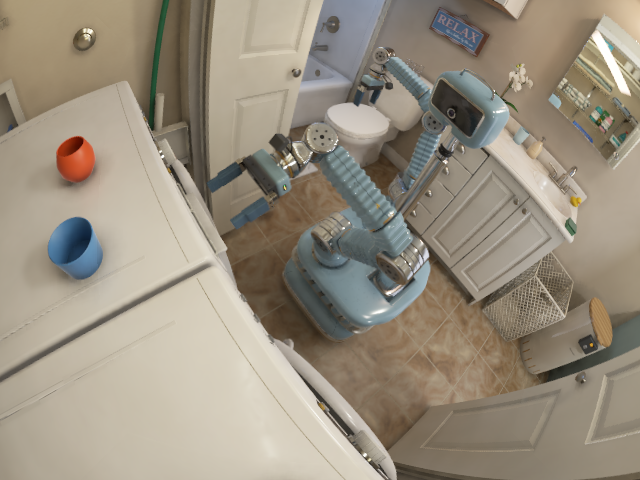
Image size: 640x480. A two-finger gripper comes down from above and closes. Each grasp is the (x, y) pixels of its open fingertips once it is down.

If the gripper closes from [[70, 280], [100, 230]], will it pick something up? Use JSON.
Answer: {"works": true}

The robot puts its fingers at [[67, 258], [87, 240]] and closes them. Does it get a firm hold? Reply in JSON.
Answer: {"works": false, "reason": "misses"}

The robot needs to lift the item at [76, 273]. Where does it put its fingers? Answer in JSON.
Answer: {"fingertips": [[58, 271], [98, 231]]}

